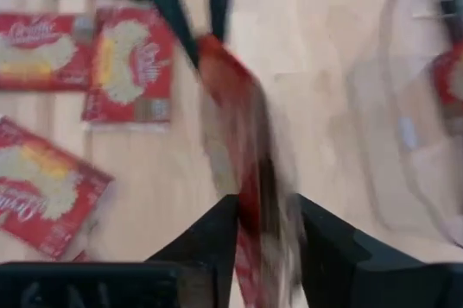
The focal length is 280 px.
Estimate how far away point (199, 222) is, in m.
0.079
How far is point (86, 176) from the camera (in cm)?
31.5
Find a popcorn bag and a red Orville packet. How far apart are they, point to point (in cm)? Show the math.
Popcorn bag: at (130, 91), depth ≈ 33.8 cm
Red Orville packet: at (29, 188), depth ≈ 30.8 cm
Gap across the image ≈ 15.3 cm
Depth gap = 33.8 - 30.8 = 3.0 cm
Distance = √(gap across the image² + depth gap²) = √(15.3² + 3.0²) = 15.6 cm
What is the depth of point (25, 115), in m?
0.340
